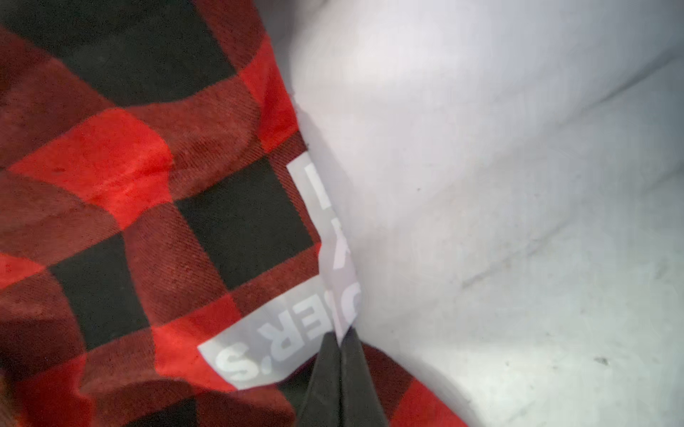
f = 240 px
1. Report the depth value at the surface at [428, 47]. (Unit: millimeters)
91 millimeters
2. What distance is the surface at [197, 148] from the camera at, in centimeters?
8.1 centimeters
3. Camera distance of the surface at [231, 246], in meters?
0.092 meters
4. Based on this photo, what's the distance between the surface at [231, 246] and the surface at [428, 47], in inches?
4.1 inches
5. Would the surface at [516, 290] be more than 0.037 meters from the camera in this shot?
yes
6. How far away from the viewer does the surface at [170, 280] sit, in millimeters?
88 millimeters
